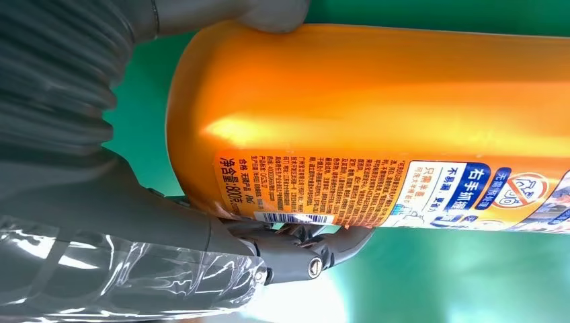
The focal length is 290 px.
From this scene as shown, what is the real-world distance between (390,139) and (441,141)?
0.81 inches

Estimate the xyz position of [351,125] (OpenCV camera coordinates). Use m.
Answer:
(0.027, -0.016, 0.118)

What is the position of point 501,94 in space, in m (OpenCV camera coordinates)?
(0.086, -0.028, 0.113)

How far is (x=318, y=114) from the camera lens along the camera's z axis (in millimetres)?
118

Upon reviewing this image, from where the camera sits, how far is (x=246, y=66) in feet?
0.396

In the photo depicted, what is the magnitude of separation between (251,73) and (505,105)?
103mm

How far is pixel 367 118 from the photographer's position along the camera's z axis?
0.117 meters

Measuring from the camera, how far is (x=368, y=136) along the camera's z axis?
11.8 centimetres

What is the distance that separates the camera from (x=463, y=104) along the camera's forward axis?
0.374 feet

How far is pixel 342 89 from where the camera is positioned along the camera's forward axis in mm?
117

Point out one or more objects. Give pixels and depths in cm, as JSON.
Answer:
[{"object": "bottle", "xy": [376, 128], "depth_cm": 11.7}]

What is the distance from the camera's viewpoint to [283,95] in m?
0.118

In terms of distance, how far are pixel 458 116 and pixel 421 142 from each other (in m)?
0.017

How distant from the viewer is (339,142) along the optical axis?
4.70 inches
